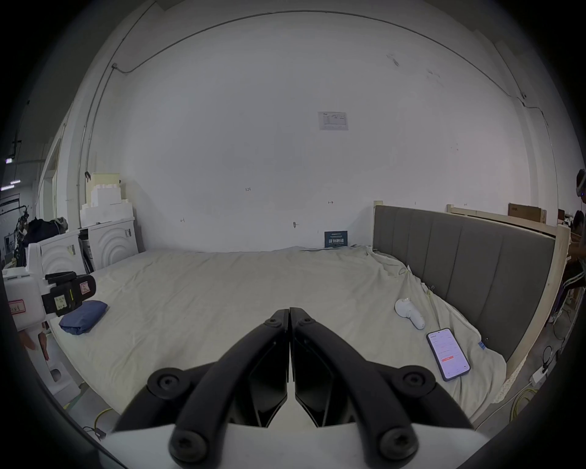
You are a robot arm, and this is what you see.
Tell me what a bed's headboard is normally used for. It is used to support a person's back or head when they sit up in bed.
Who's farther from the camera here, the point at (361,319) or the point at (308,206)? the point at (308,206)
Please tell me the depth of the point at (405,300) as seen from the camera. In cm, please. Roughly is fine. 44 cm
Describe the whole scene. A bed with a pale, slightly wrinkled cover and a grey padded headboard stands against a plain white wall. A phone and a white handheld object lie near the headboard, and a dark blue folded cloth item lies on the opposite side. Black gripper fingers are in the foreground, with white boxes and equipment off to the left.
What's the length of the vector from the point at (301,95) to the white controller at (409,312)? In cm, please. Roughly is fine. 151 cm
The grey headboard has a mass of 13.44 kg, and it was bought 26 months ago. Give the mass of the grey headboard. 13.44 kg
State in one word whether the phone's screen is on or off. On
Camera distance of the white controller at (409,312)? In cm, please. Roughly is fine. 41 cm
